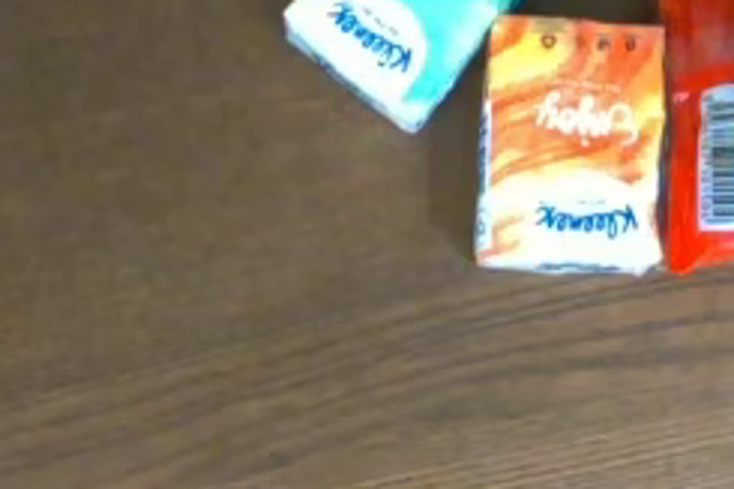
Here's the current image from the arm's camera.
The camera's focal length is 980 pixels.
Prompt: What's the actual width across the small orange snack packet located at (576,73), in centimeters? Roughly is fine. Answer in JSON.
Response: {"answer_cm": 5}

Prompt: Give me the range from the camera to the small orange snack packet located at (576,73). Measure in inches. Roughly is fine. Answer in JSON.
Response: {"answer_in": 12}

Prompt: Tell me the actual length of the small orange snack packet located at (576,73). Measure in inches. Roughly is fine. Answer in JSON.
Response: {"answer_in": 3}

